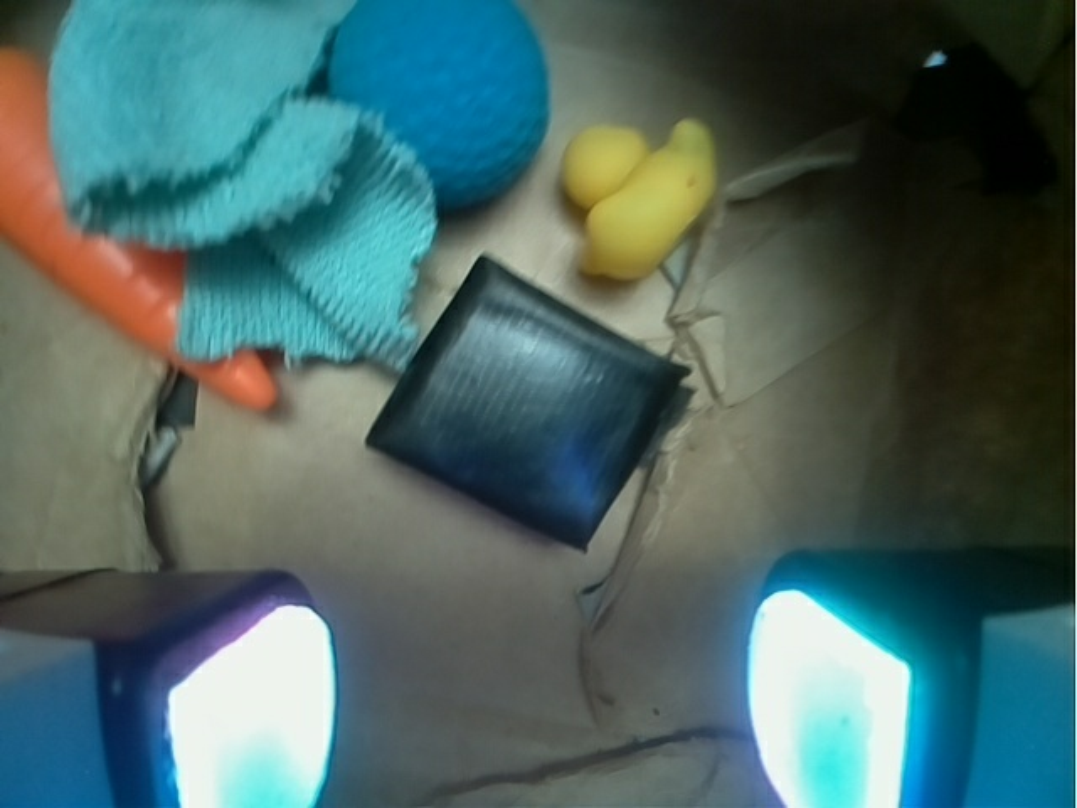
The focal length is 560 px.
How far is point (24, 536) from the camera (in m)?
0.111
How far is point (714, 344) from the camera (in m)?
0.134
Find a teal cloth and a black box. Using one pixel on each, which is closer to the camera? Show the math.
Teal cloth: pixel (253, 187), depth ≈ 8.6 cm
Black box: pixel (530, 399), depth ≈ 10.7 cm
Comparison: 8.6 < 10.7
Closer: teal cloth
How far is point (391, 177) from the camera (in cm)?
9.6
